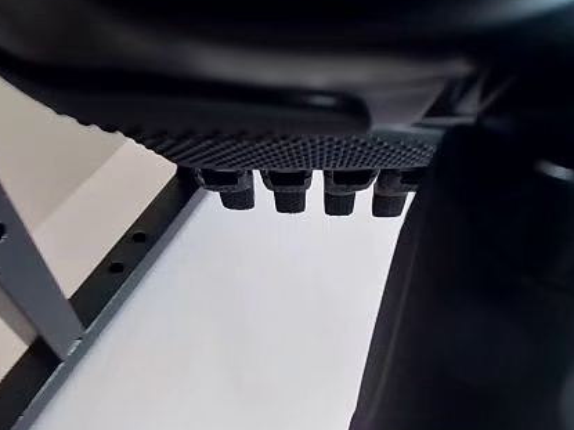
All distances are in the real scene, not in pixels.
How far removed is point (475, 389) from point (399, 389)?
1.1cm

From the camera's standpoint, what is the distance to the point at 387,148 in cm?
6.4

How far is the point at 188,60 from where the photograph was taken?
49 millimetres

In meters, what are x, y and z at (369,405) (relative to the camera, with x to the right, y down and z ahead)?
(0.013, 0.029, 0.059)

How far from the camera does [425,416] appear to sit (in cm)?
4.8

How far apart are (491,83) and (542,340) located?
0.030 metres

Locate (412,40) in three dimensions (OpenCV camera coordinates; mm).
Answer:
(13, -18, 45)

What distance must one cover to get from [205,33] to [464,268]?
0.131 feet

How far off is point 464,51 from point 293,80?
1.9cm

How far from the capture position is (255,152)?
0.236ft

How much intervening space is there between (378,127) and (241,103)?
1.8cm

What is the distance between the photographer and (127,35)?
0.047 metres

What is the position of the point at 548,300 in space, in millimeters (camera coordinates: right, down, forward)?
(29, 9, 43)

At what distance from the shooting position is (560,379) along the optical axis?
0.042 metres

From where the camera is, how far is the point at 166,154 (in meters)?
0.080

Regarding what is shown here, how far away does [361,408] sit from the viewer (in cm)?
6.3

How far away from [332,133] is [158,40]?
0.023m

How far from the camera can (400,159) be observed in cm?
6.8
